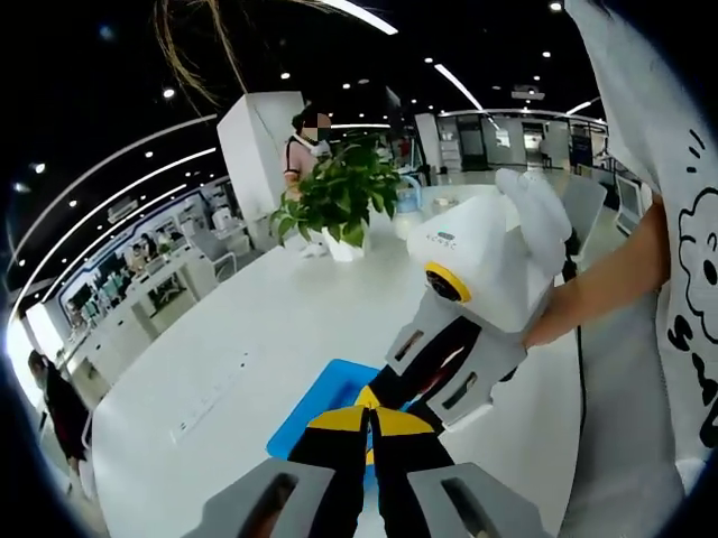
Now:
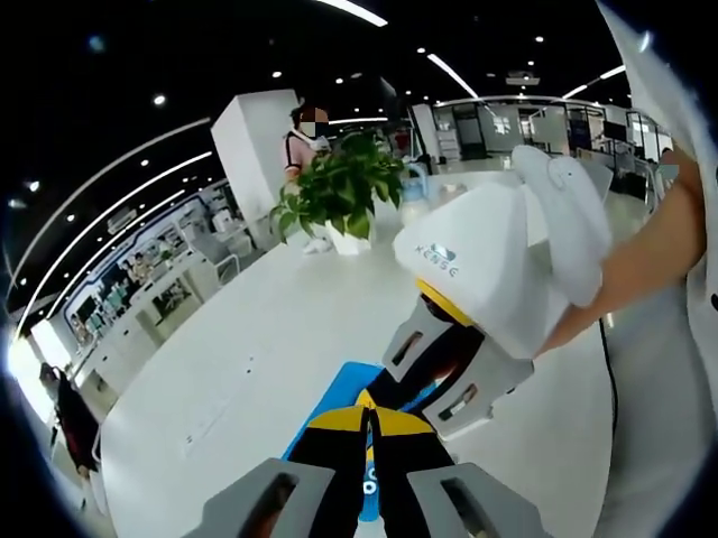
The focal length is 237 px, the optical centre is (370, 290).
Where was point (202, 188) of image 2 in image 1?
[204, 184]
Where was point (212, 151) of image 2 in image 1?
[216, 148]
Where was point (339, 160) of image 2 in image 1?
[339, 170]
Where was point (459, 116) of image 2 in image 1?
[463, 126]
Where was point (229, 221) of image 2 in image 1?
[228, 219]
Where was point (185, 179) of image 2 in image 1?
[188, 174]
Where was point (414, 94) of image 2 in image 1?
[419, 103]
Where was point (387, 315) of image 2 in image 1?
[374, 320]
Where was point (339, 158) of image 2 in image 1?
[339, 168]
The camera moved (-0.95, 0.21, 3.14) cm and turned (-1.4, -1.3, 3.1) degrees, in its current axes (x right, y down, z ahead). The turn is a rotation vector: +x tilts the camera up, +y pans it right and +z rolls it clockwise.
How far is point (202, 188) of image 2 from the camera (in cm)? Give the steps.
In image 1: (204, 184)
Lens distortion: too large to triangulate
Depth by eye ≈ 352.3 cm
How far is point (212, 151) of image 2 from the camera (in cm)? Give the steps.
In image 1: (216, 148)
Lens distortion: too large to triangulate
Depth by eye ≈ 314.1 cm
